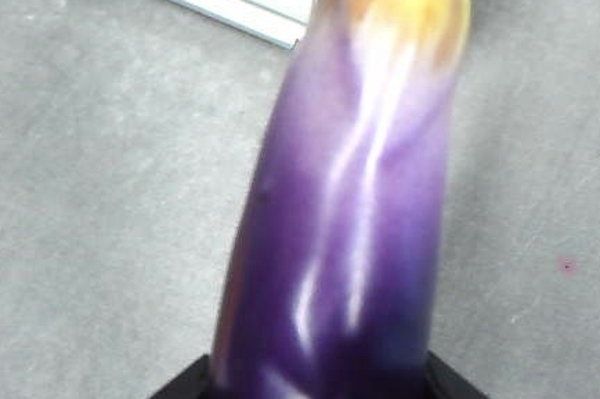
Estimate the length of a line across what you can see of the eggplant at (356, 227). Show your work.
Actual span ~ 3.2 cm
Edge pixels: (242, 218), (438, 234)
Span in the image = sqrt((438 - 242)**2 + (234 - 218)**2) = 197 px
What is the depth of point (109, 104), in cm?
35.0
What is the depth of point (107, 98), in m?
0.351
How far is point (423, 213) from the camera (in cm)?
9.8
